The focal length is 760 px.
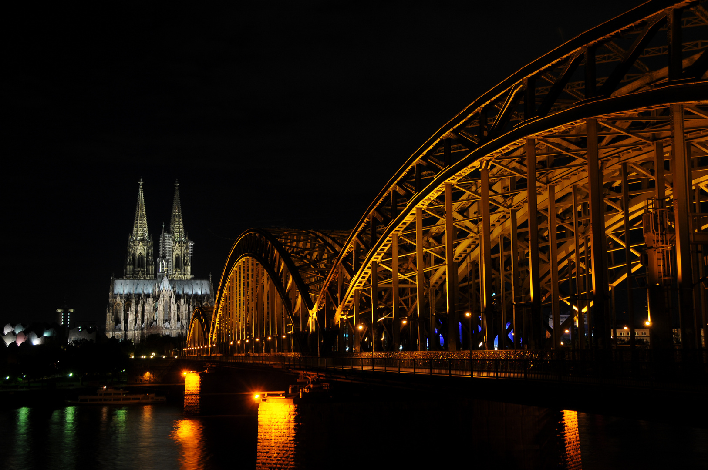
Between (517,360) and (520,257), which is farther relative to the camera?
(520,257)

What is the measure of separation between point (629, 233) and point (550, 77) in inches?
369

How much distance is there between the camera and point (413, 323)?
53969 millimetres

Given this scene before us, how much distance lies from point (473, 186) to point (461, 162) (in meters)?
14.6

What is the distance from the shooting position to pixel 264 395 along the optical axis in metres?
37.9

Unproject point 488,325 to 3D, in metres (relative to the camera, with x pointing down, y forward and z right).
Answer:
(3.42, 28.66, 5.08)

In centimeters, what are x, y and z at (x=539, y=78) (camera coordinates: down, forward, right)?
(-574, 2770, 680)

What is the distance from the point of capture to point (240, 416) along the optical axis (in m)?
77.5

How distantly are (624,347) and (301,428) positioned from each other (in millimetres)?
14405

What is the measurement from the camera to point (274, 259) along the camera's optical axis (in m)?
76.7

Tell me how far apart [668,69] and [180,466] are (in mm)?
38681

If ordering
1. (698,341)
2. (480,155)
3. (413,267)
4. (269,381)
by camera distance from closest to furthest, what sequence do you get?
(698,341)
(480,155)
(413,267)
(269,381)

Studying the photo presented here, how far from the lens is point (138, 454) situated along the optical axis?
5450cm

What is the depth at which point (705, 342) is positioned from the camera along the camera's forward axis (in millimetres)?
22047

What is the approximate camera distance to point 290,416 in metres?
34.1

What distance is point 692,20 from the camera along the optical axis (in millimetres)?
24875

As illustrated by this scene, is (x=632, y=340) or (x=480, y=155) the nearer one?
(x=632, y=340)

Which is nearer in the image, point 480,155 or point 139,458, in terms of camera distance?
point 480,155

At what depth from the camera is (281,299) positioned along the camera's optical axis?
78.6m

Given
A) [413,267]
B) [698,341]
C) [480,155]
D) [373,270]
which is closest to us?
[698,341]

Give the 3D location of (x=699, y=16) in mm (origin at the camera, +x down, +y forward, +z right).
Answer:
(-6702, 23188, 10569)

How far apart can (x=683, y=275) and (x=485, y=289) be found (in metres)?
10.1

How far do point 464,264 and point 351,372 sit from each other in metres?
17.3
